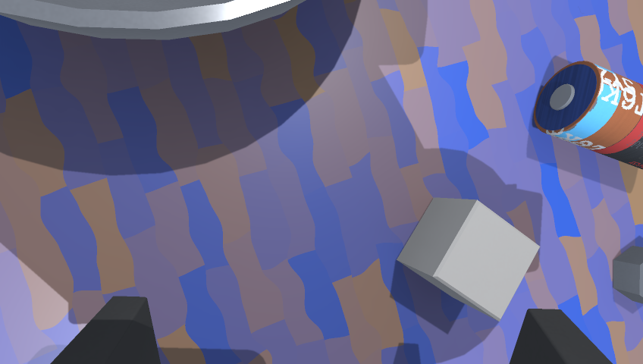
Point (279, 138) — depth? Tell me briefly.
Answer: The depth is 11.8 cm.
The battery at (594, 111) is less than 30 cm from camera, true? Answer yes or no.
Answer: yes
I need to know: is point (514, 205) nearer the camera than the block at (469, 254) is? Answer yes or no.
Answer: no
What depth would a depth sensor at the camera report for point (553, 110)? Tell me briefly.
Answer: Roughly 12.9 cm from the viewpoint.
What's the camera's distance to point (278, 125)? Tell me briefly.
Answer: Roughly 11.8 cm.
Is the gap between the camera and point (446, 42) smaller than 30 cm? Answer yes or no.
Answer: yes
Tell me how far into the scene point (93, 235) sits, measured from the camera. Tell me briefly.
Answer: Around 10.6 cm.
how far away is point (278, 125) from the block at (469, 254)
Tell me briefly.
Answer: Around 6.9 cm.
